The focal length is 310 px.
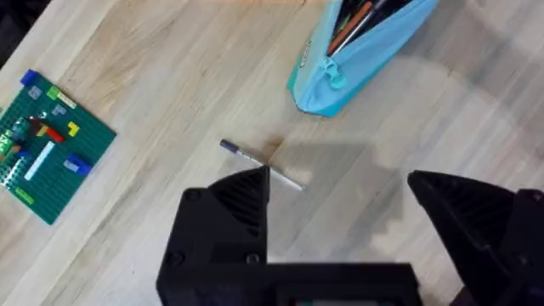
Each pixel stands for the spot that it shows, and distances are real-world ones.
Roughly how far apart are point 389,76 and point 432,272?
25.6cm

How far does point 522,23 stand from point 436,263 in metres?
0.328

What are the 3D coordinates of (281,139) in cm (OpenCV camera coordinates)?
(1.6, -2.2, 41.5)

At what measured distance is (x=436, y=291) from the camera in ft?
1.263

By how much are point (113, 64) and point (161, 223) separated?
9.44 inches

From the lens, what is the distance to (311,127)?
0.413 metres

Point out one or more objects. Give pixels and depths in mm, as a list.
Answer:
- bag (365, 51): 337 mm

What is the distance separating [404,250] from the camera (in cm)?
39.2

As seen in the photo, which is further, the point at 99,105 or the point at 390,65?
the point at 99,105

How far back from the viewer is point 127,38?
0.449 metres

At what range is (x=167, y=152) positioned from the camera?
0.429 meters

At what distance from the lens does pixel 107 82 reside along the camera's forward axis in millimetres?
446

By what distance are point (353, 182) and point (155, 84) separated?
305 millimetres

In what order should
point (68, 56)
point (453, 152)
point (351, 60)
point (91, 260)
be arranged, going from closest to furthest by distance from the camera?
point (351, 60)
point (453, 152)
point (91, 260)
point (68, 56)

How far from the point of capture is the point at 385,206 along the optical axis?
39.7 cm

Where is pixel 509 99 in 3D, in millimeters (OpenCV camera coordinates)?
(306, -72, 394)

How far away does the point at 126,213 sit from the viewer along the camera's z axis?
16.84 inches

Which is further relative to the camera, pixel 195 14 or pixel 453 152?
pixel 195 14
